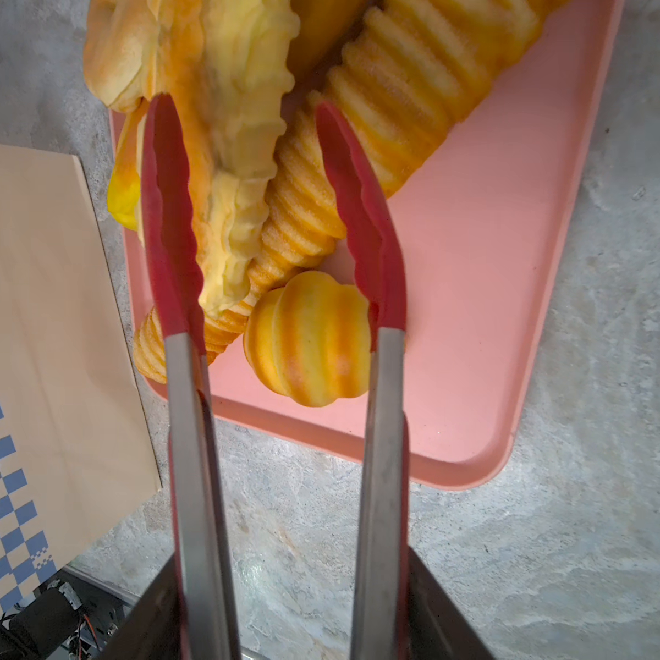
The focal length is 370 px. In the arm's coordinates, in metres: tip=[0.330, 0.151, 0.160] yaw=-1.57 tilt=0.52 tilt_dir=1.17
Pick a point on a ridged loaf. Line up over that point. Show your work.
Ridged loaf: pixel (383, 114)
Spot straight below the gripper: (296, 562)
Gap right in the image ~ -0.014 m (as if seen from straight overhead; perspective puts the point's pixel right of the landing spot)
Gap up in the image ~ 0.123 m
Image right, in the arm's axes = (cos(yaw), sin(yaw)) = (cos(-1.57), sin(-1.57)) = (0.001, -1.000)
Image up, in the arm's axes = (-sin(yaw), cos(yaw)) = (1.000, 0.001)
Move = gap right * image right + gap up * image up = -0.014 * (0.001, -1.000) + 0.123 * (1.000, 0.001) = (0.123, 0.014) m
New position = tip + move = (0.330, 0.151) + (0.123, 0.014) = (0.453, 0.165) m
Length of the move = sqrt(0.123**2 + 0.014**2) = 0.124 m
Lined up to begin with (within 0.02 m)? 0.124 >= 0.02, so no
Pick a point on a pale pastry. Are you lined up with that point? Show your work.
Pale pastry: pixel (234, 172)
Spot straight below the gripper: (296, 562)
Gap right in the image ~ -0.065 m
Gap up in the image ~ 0.100 m
Image right, in the arm's axes = (cos(yaw), sin(yaw)) = (cos(-1.57), sin(-1.57)) = (0.001, -1.000)
Image up, in the arm's axes = (-sin(yaw), cos(yaw)) = (1.000, 0.001)
Move = gap right * image right + gap up * image up = -0.065 * (0.001, -1.000) + 0.100 * (1.000, 0.001) = (0.100, 0.065) m
New position = tip + move = (0.330, 0.151) + (0.100, 0.065) = (0.430, 0.216) m
Length of the move = sqrt(0.100**2 + 0.065**2) = 0.119 m
Lined up (within 0.02 m)? 0.119 >= 0.02, so no
